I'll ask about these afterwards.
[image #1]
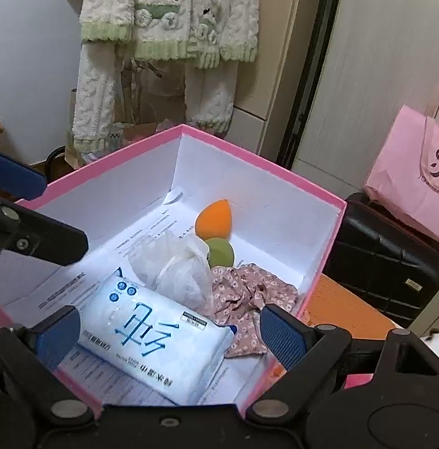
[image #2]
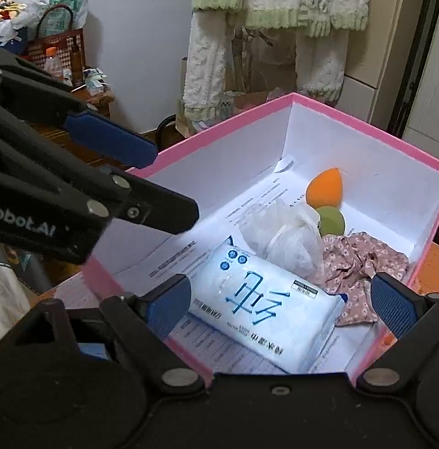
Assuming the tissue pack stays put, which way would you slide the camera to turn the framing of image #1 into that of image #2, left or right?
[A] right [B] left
B
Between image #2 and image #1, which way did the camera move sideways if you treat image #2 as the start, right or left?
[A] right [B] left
A
